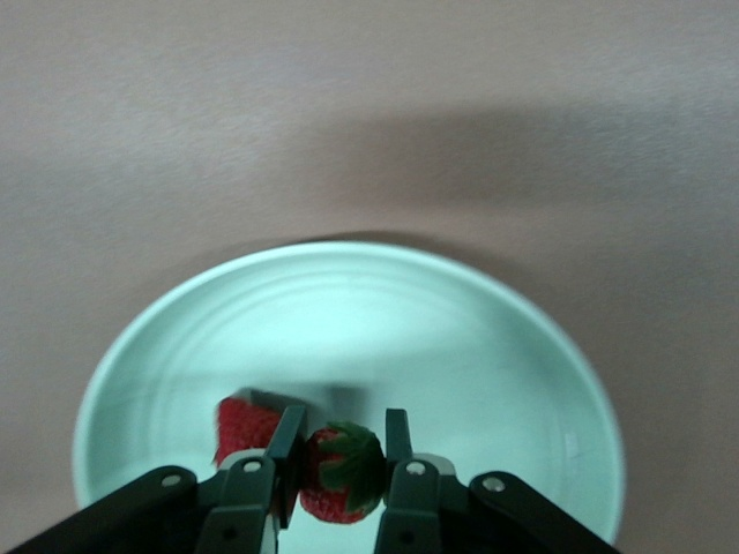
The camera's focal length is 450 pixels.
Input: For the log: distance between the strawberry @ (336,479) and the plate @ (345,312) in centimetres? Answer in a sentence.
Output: I'd say 5.7 centimeters.
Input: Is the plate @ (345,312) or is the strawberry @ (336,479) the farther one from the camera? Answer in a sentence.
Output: My answer is the plate.
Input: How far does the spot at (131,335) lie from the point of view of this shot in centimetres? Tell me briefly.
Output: About 14.4 centimeters.
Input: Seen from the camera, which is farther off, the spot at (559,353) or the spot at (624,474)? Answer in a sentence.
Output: The spot at (624,474) is farther.
